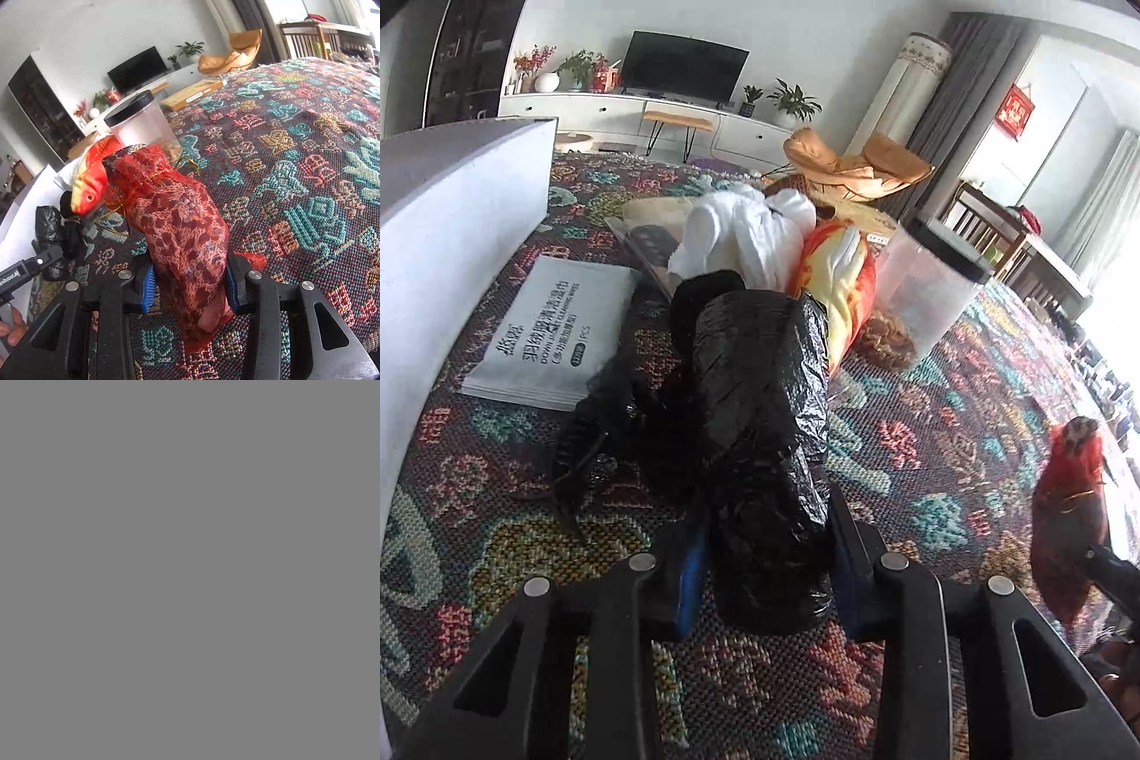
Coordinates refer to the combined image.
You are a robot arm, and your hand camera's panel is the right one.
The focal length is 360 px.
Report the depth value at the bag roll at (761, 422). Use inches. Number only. 4.0
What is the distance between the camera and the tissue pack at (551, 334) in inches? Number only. 6.5
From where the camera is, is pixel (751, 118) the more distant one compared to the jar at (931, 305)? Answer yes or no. Yes.
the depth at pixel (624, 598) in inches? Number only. 2.3
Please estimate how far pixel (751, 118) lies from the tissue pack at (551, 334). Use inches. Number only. 111.1
